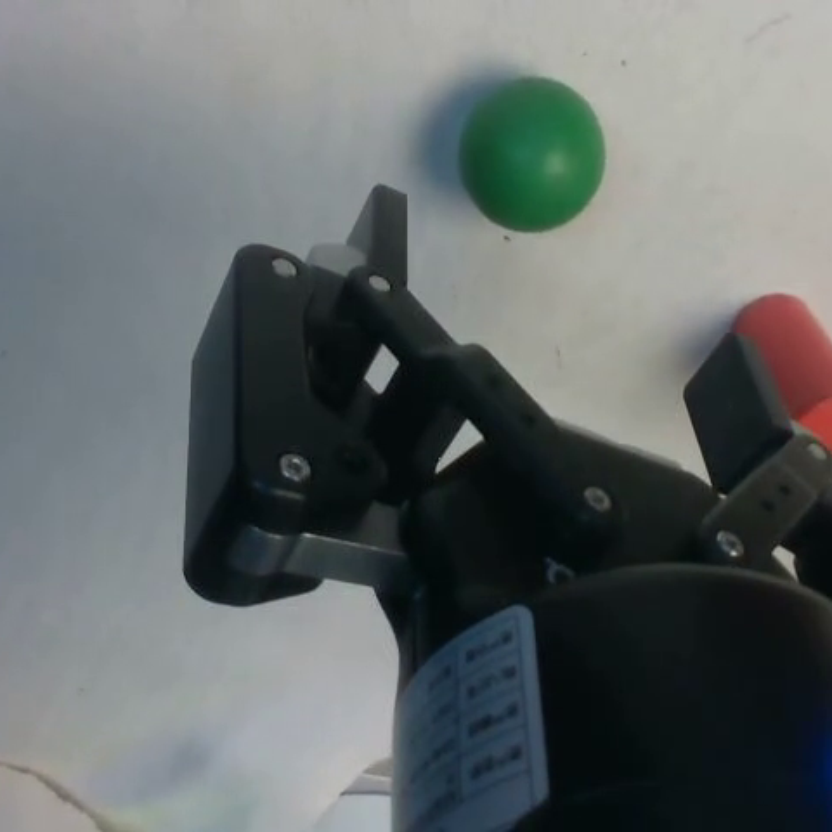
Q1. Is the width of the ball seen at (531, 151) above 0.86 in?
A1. yes

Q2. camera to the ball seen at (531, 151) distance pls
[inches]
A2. About 11.6 in from the camera.

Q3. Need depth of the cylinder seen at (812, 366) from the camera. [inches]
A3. Its depth is about 13.8 in.

